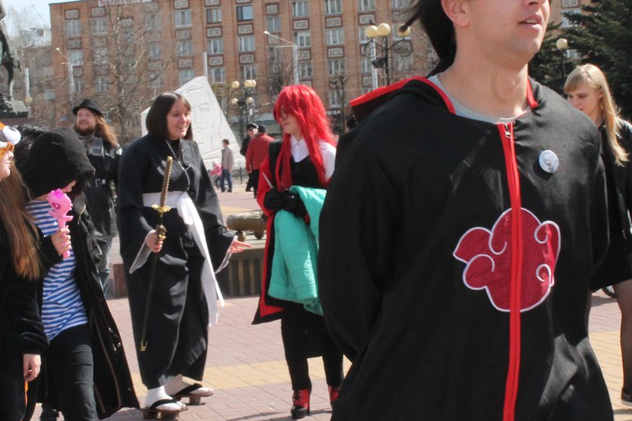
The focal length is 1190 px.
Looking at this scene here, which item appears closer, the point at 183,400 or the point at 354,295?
the point at 354,295

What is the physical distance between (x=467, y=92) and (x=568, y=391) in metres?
0.69

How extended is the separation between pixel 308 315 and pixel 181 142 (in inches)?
55.9

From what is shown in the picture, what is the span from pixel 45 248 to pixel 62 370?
523 mm

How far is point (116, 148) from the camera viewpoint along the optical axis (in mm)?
9803

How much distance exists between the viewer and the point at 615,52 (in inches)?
1472

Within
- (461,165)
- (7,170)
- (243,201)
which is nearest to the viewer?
(461,165)

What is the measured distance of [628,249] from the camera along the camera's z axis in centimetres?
296

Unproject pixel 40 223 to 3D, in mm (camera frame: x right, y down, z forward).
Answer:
(-1121, 51, 4786)

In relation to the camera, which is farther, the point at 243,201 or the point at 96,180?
the point at 243,201

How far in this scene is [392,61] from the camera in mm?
65852

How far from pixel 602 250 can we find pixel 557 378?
0.46 m

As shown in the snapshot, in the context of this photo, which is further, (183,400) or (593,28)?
(593,28)

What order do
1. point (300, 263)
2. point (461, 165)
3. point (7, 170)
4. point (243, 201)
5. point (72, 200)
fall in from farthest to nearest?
1. point (243, 201)
2. point (300, 263)
3. point (72, 200)
4. point (7, 170)
5. point (461, 165)

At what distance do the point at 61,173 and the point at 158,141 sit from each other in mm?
2460

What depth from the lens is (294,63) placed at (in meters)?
65.8

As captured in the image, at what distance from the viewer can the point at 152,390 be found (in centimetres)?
705

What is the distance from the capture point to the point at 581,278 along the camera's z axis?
2.66 m

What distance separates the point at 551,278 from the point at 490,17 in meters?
0.59

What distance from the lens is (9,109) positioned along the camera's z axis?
2680 centimetres

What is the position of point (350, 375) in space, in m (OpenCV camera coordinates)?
(0.08, 0.36, 2.60)

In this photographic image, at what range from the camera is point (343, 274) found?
2595mm

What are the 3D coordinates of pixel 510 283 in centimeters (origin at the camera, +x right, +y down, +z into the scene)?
(40, 15, 249)
